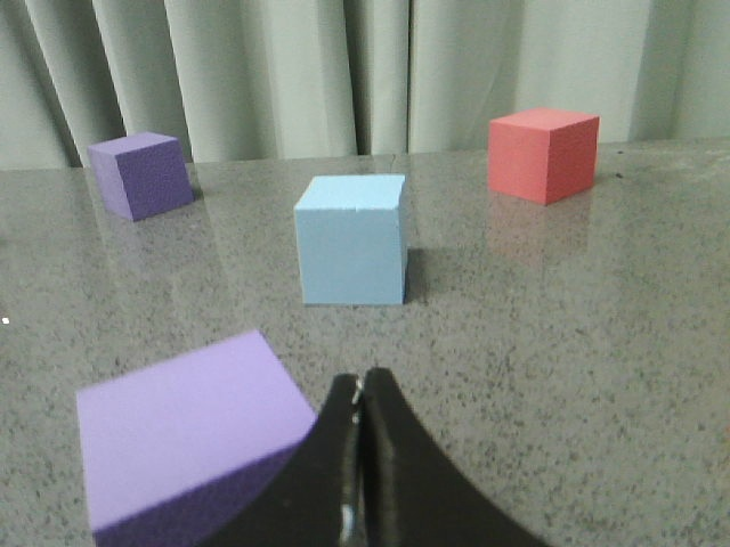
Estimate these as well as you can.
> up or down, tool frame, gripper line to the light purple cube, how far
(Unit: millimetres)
down 31 mm
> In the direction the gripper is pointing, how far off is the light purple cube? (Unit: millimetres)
34 mm
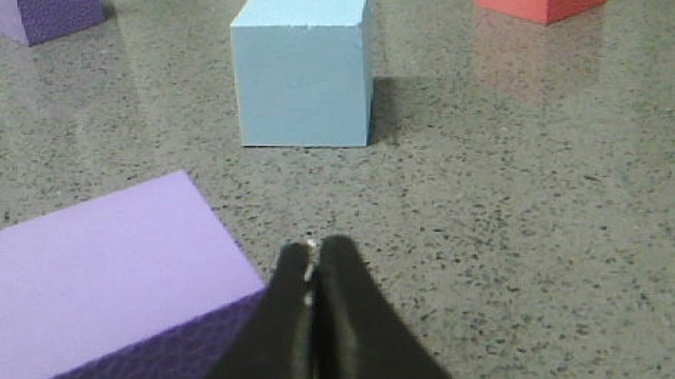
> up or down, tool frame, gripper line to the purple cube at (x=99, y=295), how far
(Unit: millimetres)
down 25 mm
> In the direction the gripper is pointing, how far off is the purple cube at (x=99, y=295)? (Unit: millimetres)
34 mm
